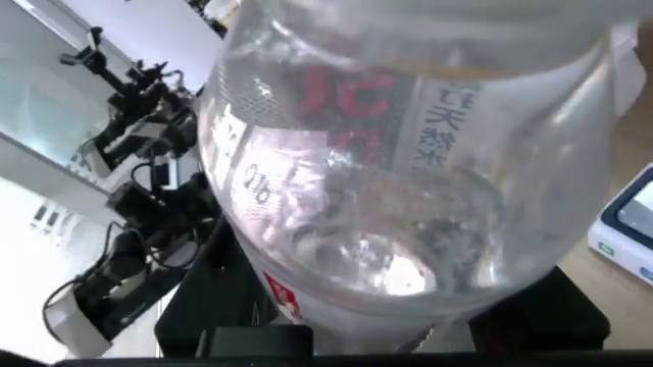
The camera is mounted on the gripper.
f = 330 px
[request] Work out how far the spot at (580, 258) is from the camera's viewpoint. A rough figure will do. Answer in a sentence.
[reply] I'd say 43 centimetres.
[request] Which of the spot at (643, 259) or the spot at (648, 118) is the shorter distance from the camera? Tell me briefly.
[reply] The spot at (643, 259), I think.
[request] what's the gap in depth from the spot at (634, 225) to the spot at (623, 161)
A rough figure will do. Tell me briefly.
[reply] 10 centimetres.
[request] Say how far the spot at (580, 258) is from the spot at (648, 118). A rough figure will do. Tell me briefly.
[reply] approx 24 centimetres
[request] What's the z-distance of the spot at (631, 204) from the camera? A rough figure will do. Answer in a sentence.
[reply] The spot at (631, 204) sits about 38 centimetres away.
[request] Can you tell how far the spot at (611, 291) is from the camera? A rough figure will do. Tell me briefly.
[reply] Depth: 40 centimetres.
